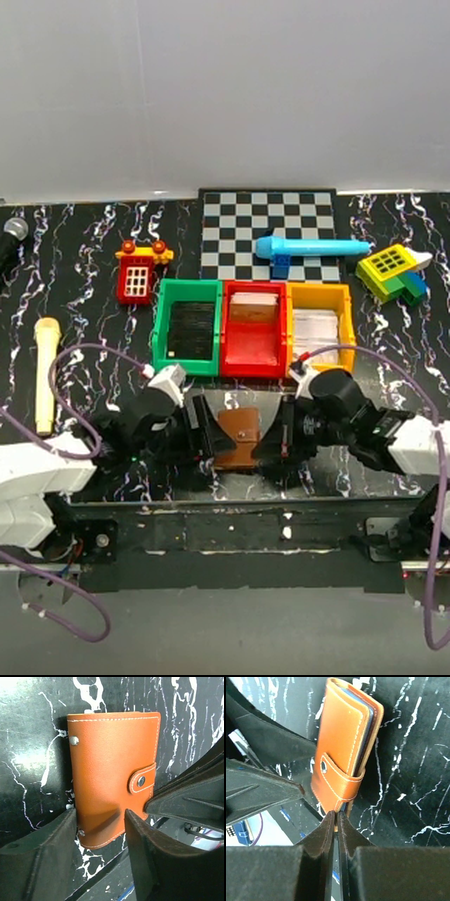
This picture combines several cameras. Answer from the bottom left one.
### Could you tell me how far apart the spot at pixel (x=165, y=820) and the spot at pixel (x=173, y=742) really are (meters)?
0.126 m

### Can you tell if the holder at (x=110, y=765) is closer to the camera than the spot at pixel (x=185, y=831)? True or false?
true

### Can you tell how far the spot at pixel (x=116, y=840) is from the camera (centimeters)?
20.6 cm

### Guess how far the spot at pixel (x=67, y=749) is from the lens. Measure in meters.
0.131 m

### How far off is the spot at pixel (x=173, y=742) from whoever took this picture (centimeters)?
24.2 cm

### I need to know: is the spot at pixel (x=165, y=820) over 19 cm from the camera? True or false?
true

